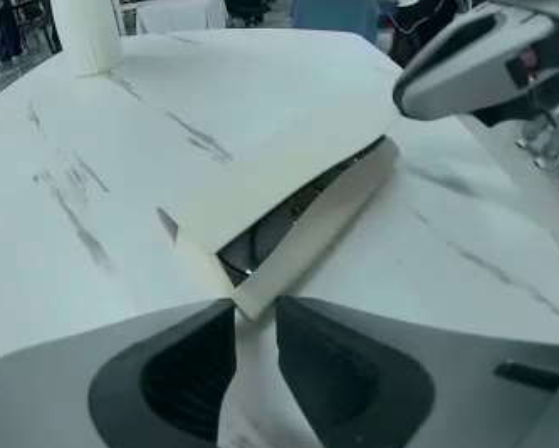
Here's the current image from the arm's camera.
Relative to the camera, the point at x=482, y=150 sits at a depth of 0.220 m.
From where the picture was taken, the point at x=235, y=69 is about 0.295 m away.
Measured point to point, the point at x=237, y=103 and the point at x=187, y=158 are 0.097 m apart.
The z-distance from the camera to the point at x=183, y=130 is 0.205 m.
The z-distance from the camera to the point at x=120, y=113 is 0.218 m.
As for the point at x=237, y=103 and the point at x=187, y=158, the farther away is the point at x=237, y=103.
The distance from the camera to the point at x=257, y=71 is 0.294 m.
